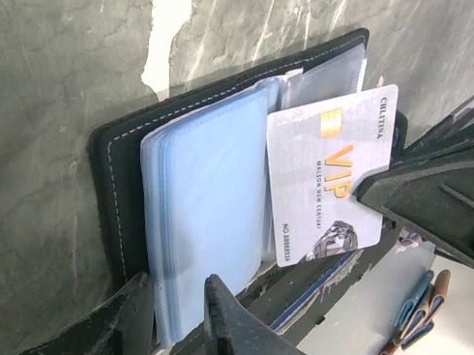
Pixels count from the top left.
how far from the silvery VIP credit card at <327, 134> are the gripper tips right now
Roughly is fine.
~8 centimeters
